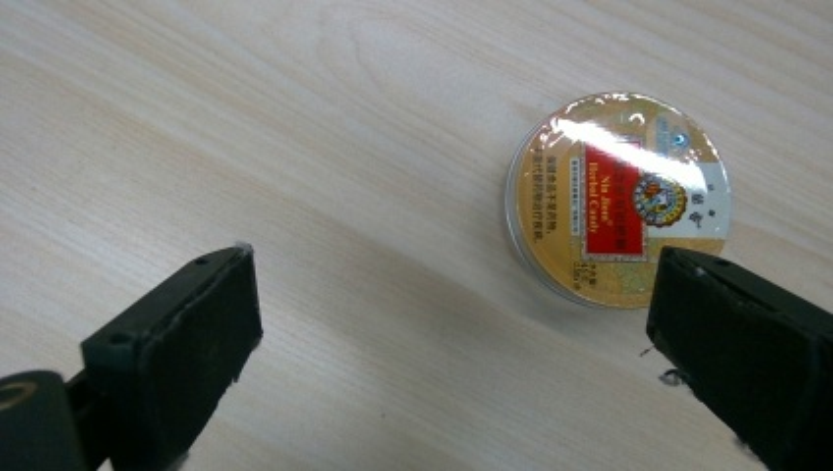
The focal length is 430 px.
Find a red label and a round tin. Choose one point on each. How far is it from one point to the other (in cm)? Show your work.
Red label: at (613, 236), depth ≈ 13.2 cm
Round tin: at (617, 183), depth ≈ 13.3 cm
Gap across the image ≈ 1.7 cm
Depth gap = 13.3 - 13.2 = 0.1 cm
Total distance = √(gap across the image² + depth gap²) = √(1.7² + 0.1²) = 1.7 cm
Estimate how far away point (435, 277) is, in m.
0.156
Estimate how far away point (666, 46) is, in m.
0.165
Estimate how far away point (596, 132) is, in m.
0.135
